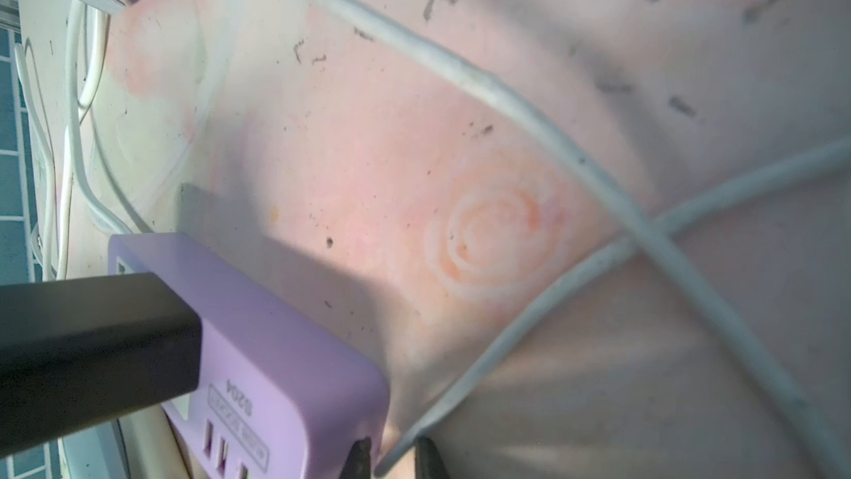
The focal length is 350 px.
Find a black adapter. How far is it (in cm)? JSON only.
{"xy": [72, 357], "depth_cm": 8.4}
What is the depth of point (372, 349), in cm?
10.7
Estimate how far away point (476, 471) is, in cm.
8.9
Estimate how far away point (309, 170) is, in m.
0.12
